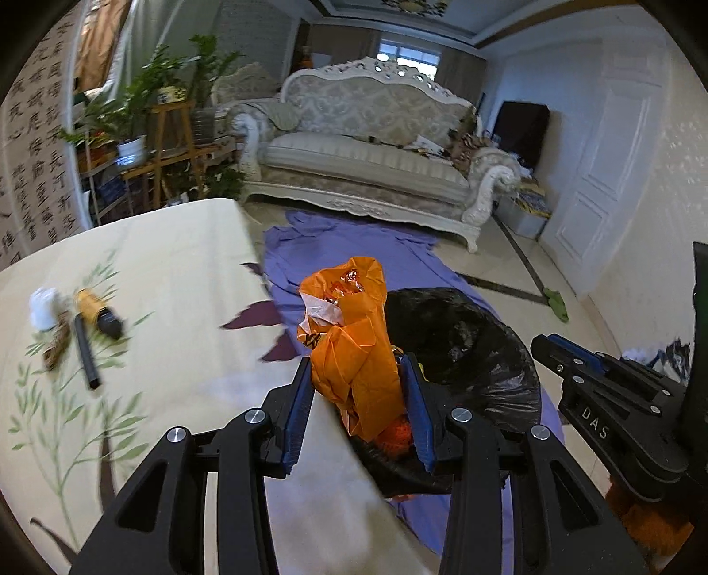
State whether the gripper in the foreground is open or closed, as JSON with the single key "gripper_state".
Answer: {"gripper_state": "closed"}
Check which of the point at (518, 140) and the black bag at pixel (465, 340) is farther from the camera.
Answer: The point at (518, 140) is further away.
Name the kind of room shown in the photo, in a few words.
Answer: A living room
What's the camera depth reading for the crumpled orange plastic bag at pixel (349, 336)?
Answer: Around 11 cm.
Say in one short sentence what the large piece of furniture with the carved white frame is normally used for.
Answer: It is normally used for sitting on.
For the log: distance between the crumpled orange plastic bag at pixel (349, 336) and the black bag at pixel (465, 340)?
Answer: My estimate is 32 cm.
